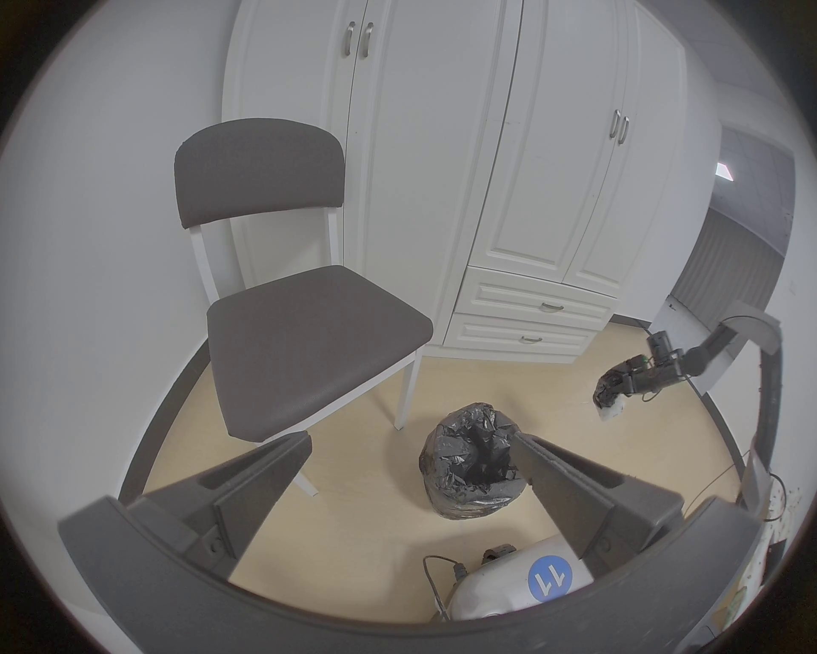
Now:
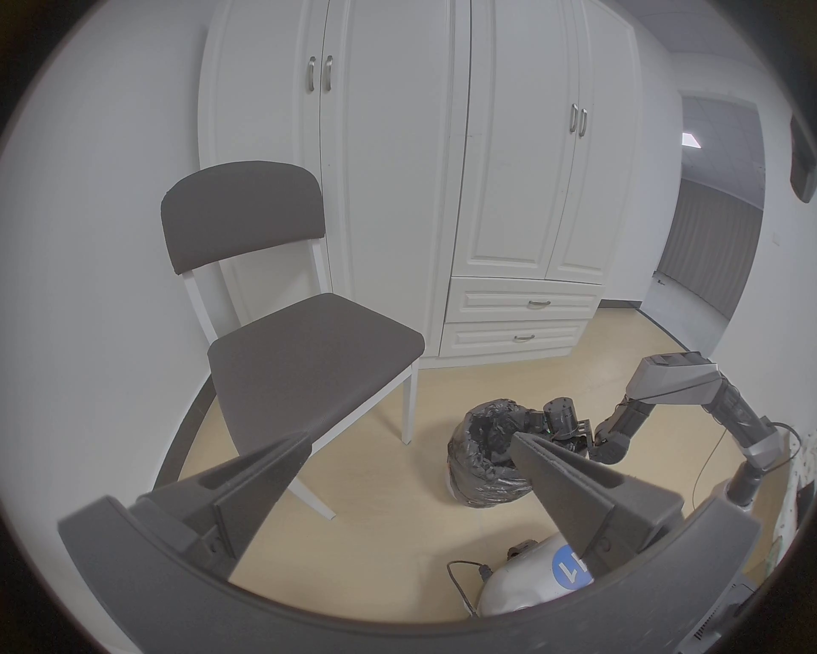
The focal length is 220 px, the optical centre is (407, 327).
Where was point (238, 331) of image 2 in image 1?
[241, 293]
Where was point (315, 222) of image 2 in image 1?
[335, 190]
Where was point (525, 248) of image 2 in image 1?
[547, 248]
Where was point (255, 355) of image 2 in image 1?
[254, 320]
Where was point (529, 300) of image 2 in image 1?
[542, 302]
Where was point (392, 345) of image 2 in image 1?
[398, 327]
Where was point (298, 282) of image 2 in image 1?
[309, 250]
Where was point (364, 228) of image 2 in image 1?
[385, 203]
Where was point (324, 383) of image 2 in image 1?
[323, 358]
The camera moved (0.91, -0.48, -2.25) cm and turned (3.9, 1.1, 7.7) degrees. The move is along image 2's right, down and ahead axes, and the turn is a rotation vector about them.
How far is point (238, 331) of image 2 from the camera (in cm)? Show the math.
In image 1: (241, 293)
Lens distortion: too large to triangulate
Depth by eye ≈ 44.5 cm
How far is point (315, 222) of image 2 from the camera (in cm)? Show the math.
In image 1: (335, 190)
Lens distortion: too large to triangulate
Depth by eye ≈ 52.3 cm
